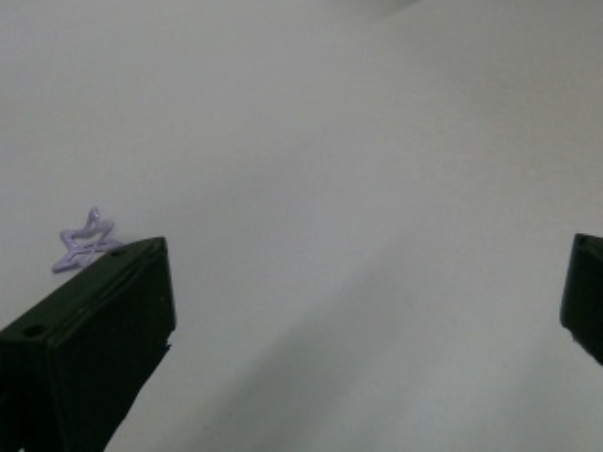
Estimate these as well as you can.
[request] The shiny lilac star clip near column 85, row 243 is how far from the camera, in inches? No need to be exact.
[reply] 7 in
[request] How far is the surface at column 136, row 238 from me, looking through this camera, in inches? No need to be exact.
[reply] 7 in
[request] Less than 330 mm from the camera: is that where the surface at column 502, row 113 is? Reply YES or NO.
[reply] YES
